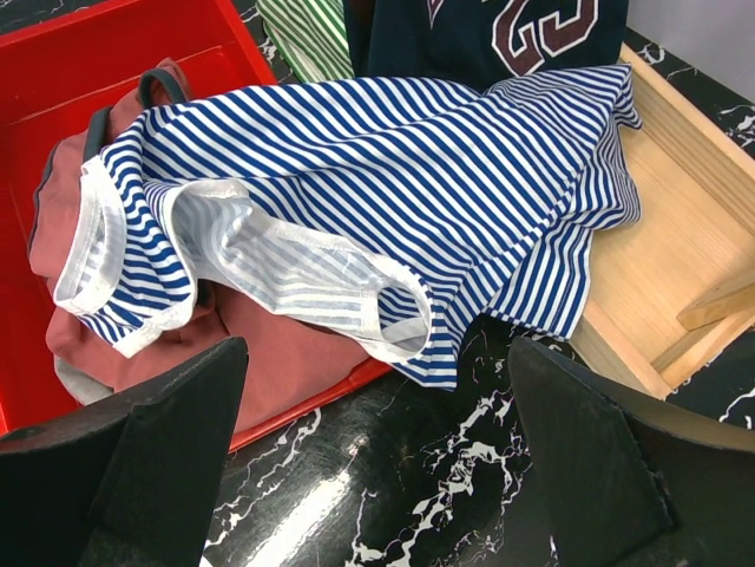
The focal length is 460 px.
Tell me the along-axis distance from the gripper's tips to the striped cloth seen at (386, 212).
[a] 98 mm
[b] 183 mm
[b] 183 mm
